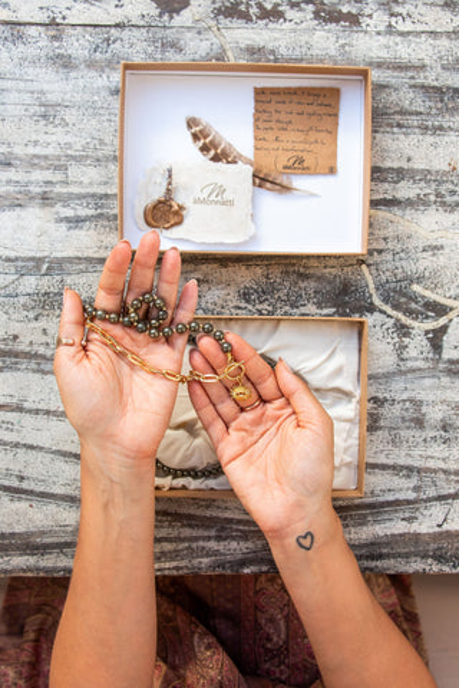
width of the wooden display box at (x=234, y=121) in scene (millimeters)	230
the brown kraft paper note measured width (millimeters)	76
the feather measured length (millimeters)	131
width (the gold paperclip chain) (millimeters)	8
